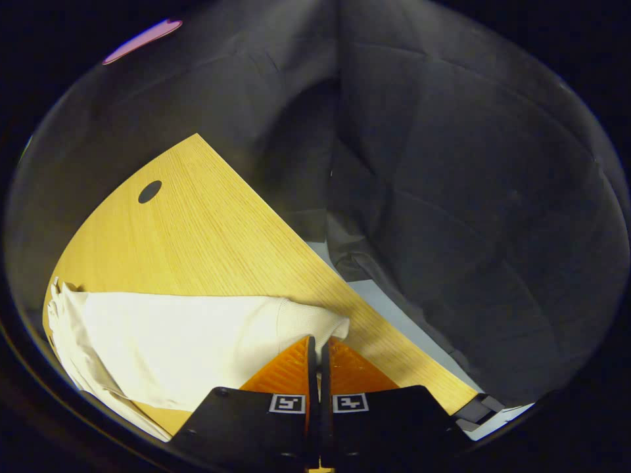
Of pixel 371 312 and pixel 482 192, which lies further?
pixel 482 192

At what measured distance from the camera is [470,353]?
452 mm

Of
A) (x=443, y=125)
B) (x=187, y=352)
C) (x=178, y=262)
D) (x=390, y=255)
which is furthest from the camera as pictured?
(x=390, y=255)

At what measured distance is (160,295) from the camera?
0.178 m

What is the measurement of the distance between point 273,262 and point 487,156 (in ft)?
1.165

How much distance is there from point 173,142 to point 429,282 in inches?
30.35

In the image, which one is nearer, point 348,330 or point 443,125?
point 348,330

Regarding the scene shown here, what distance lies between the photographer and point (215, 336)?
15.1 centimetres

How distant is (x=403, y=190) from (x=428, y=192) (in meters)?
0.065

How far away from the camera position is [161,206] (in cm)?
25.5

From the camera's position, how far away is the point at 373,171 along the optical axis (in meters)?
0.466

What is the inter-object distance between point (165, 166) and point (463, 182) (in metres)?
0.556

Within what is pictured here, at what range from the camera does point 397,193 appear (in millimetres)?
440

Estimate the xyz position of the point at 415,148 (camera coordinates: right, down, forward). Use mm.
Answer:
(183, -187, 327)

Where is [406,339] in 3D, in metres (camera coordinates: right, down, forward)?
(0.074, 0.095, 0.141)

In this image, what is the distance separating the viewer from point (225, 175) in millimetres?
273

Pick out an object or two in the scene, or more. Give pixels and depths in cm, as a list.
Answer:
- table [206,223]: 22.8 cm

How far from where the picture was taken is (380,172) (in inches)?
17.69
